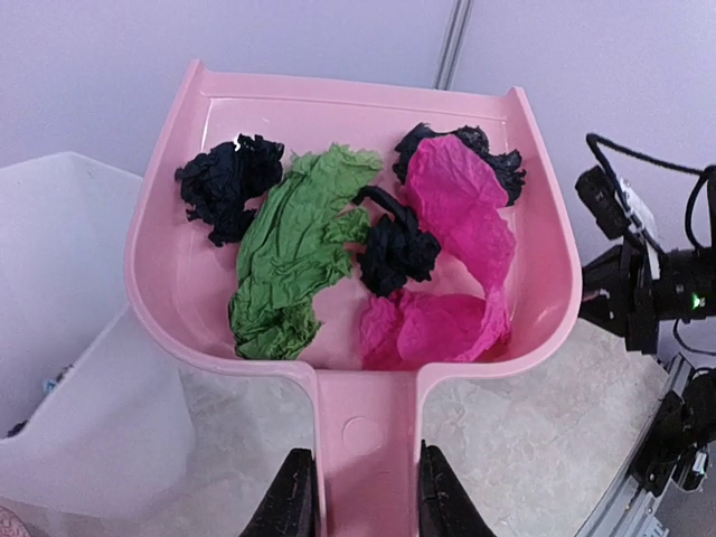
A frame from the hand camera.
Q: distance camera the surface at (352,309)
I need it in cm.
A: It's roughly 13.3 centimetres from the lens.
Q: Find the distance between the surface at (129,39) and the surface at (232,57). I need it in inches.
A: ~6.4 inches
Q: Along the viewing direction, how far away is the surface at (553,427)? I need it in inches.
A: It's about 17.5 inches away.
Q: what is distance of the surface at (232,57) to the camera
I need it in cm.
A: Depth: 51.2 centimetres.
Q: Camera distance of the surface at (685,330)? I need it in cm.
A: Depth: 55.2 centimetres.
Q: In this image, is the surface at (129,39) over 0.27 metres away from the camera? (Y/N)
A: Y.
